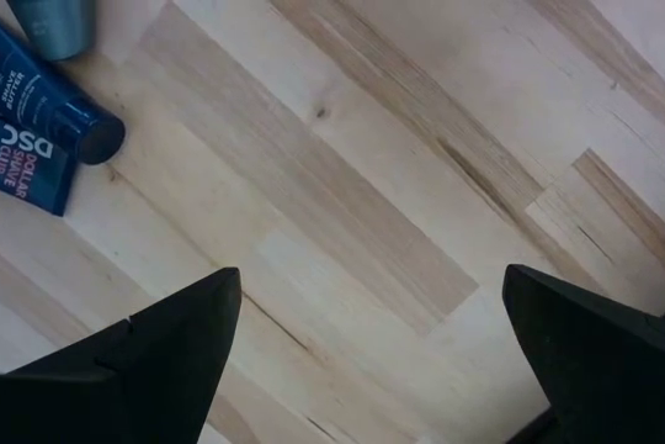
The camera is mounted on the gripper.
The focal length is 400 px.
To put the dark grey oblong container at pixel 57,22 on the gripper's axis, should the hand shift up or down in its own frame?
up
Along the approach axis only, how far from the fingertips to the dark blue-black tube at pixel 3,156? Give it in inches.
4.2
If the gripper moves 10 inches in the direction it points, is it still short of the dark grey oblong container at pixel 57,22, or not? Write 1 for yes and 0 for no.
0
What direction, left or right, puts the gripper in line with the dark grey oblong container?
left
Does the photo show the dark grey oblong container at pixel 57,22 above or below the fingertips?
above
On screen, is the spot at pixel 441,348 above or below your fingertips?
below
